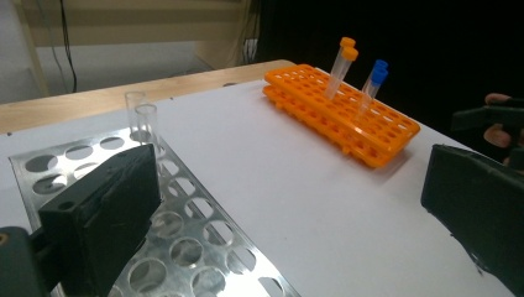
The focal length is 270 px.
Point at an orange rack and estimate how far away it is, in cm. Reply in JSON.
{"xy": [372, 136], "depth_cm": 36.1}
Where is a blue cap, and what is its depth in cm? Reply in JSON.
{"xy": [378, 74], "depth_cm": 32.6}
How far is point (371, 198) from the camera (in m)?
0.339
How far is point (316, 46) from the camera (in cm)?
136.3
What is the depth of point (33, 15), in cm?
114.0
